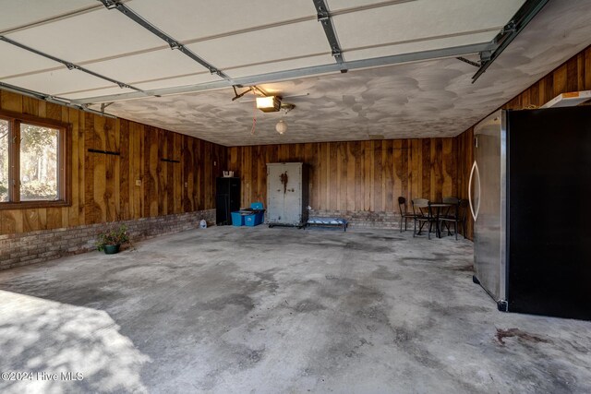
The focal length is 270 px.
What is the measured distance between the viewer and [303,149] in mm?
8375

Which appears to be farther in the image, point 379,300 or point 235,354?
point 379,300

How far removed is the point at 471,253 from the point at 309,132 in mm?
4324

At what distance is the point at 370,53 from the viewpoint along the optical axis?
2.63m

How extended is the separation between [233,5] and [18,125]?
407 centimetres

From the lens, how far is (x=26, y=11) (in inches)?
76.8

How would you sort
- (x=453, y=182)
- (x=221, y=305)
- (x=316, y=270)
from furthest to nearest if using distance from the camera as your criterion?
1. (x=453, y=182)
2. (x=316, y=270)
3. (x=221, y=305)

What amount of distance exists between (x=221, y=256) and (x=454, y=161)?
21.2ft

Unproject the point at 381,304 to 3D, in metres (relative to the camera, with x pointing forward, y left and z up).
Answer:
(2.64, -0.86, -1.06)

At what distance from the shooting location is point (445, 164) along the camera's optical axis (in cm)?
722

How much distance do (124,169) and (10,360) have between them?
14.4 ft

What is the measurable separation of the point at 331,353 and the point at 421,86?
347 centimetres

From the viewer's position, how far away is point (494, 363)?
1760mm

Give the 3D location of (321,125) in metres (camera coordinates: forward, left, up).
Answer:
(5.96, -0.59, 1.61)

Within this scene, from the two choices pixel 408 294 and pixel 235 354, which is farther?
pixel 408 294

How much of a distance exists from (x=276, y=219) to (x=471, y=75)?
18.6 ft

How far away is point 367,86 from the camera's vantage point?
3629mm

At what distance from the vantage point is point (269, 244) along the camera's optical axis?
5379 millimetres

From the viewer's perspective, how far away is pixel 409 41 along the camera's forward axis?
239 cm

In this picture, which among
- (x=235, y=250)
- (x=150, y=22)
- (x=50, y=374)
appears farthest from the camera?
(x=235, y=250)

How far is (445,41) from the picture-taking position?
240 cm

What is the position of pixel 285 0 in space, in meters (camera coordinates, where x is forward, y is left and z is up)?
(1.86, 0.07, 1.37)

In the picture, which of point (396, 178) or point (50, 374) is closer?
point (50, 374)
